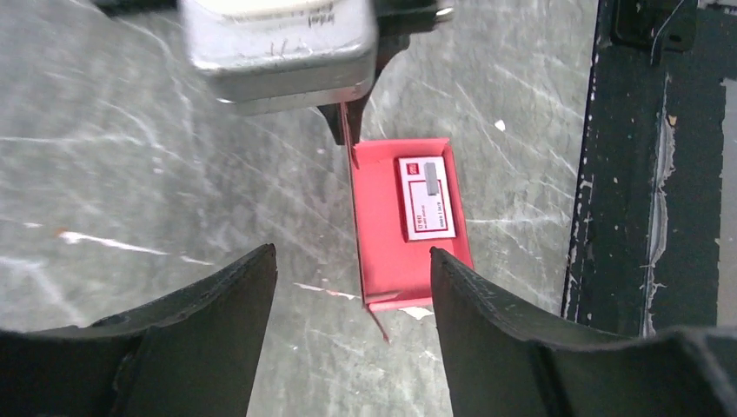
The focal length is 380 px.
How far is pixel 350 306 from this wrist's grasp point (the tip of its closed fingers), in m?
0.169

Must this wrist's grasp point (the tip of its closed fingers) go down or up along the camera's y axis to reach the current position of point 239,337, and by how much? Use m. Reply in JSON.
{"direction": "down", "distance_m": 0.019}

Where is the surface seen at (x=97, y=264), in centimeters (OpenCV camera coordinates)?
(-23.0, 4.6, 31.7)

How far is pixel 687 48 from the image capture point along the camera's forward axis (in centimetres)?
33.3

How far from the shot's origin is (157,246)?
12.54 inches

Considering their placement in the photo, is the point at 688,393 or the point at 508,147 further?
the point at 508,147

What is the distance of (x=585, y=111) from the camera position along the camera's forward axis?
0.333m

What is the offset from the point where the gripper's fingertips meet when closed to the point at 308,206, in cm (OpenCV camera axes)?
(-4.4, -2.1, 17.3)

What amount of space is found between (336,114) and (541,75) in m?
0.228

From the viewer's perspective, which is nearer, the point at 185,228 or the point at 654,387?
the point at 654,387

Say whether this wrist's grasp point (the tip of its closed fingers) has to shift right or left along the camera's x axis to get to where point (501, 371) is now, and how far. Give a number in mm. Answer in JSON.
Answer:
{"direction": "right", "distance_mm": 32}

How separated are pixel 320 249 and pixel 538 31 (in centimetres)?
28.4

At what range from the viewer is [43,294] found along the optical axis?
31.3 centimetres

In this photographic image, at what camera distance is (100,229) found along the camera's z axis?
0.322 meters

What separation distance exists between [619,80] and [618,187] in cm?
10.0

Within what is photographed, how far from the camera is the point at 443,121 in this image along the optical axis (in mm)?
334

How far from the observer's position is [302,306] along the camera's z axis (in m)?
0.308

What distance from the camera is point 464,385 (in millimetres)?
97

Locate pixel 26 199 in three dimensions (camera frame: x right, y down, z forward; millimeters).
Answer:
(-302, -10, 328)

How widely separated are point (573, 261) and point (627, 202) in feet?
0.232

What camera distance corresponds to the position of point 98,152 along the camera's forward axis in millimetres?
335

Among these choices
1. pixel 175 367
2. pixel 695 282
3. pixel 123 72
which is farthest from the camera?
pixel 123 72

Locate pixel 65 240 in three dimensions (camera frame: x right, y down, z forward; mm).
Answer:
(-261, 25, 321)

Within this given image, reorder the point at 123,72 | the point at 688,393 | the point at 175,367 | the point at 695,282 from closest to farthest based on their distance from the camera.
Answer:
the point at 688,393
the point at 175,367
the point at 695,282
the point at 123,72

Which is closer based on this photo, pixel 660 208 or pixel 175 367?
pixel 175 367

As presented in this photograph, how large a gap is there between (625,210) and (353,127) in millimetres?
249

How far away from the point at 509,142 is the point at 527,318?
0.278m
